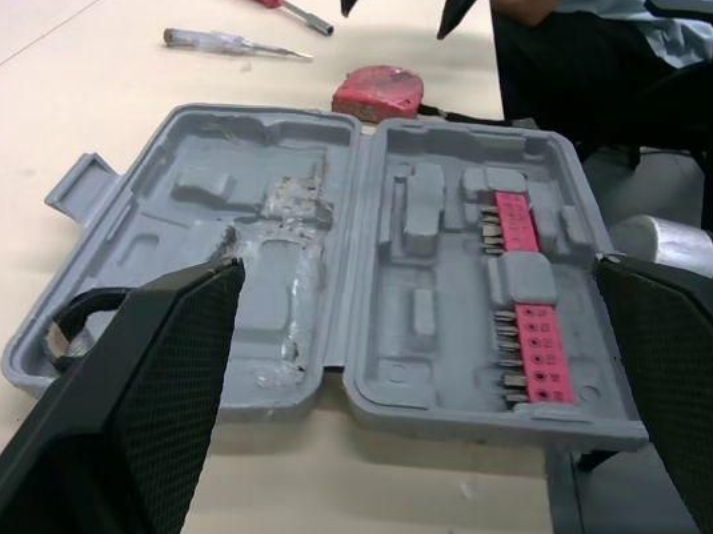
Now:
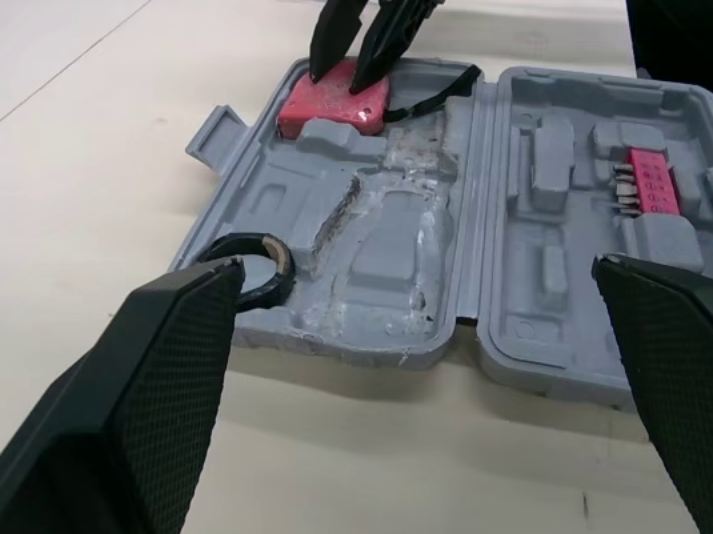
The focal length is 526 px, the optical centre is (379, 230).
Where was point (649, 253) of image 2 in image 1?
[511, 289]
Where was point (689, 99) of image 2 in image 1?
[548, 144]
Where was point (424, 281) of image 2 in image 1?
[297, 331]
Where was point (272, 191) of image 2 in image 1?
[144, 241]
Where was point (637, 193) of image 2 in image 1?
[501, 233]
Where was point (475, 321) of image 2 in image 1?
[341, 369]
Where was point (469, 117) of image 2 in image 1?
[346, 167]
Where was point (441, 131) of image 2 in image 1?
[320, 180]
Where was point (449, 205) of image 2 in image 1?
[323, 254]
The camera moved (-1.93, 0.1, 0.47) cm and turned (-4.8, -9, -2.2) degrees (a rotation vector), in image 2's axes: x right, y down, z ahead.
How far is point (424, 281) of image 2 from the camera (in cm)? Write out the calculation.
Match in image 1: (297, 331)
Lens distortion: small
Without the rotation = (297, 331) rotated by (4.8, 9, 2.2) degrees = (378, 283)
Shift in x = 378 - 424 = -46 px
Pixels from centre = 378 - 379 = -1 px
Depth = (focal length * move right - pixels from centre * move ahead) / shift = (526 * (-1.93) - (-1) * 0.47) / (-46) = (-1015.18 - (-0.47)) / (-46) = -1014.71 / (-46) = 22.1 cm
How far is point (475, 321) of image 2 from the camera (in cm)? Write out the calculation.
Match in image 1: (341, 369)
Lens distortion: small
Without the rotation = (341, 369) rotated by (4.8, 9, 2.2) degrees = (419, 323)
Shift in x = 419 - 475 = -56 px
Pixels from centre = 419 - 379 = 40 px
Depth = (focal length * move right - pixels from centre * move ahead) / shift = (526 * (-1.93) - 40 * 0.47) / (-56) = (-1015.18 - 18.8) / (-56) = -1033.98 / (-56) = 18.5 cm
